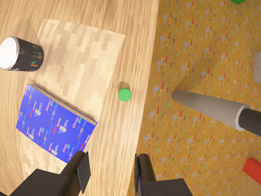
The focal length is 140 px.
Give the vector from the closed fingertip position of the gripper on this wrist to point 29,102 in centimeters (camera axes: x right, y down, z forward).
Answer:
(-24.6, -3.2, 20.3)

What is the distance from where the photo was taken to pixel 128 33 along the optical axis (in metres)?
0.300

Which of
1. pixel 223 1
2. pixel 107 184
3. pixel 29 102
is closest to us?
pixel 29 102

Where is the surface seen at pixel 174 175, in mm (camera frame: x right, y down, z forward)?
(402, 698, 1049)

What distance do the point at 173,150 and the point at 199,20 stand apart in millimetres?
1083

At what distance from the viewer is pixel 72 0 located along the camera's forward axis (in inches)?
10.96

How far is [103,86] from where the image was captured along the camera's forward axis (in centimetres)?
31.4

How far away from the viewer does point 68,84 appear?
0.309m

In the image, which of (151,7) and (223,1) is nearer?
(151,7)

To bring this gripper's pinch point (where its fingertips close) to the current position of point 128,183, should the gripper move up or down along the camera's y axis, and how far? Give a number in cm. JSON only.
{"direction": "down", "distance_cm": 21.6}

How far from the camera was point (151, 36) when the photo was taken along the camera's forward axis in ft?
0.995

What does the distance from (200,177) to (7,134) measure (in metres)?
1.521

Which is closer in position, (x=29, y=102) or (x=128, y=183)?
(x=29, y=102)

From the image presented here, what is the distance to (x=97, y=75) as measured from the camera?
31.0 centimetres

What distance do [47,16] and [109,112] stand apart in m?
0.321

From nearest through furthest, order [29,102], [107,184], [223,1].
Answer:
1. [29,102]
2. [107,184]
3. [223,1]

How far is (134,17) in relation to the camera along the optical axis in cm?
29.5

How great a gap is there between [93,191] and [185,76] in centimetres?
90.3

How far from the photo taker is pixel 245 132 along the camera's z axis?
3.420 ft

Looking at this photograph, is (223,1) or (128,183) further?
(223,1)

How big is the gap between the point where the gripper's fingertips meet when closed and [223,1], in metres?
1.545

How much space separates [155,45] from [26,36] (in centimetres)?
80.3

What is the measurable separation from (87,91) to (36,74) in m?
0.159

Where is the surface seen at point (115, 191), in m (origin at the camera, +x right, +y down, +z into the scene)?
(-0.048, 0.295, 0.358)

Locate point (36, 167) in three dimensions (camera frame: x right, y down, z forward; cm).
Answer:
(-31.6, 23.2, 33.6)

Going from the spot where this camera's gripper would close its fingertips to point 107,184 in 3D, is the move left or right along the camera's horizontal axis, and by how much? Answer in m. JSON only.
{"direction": "left", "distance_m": 0.057}

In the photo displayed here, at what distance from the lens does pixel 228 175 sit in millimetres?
1109
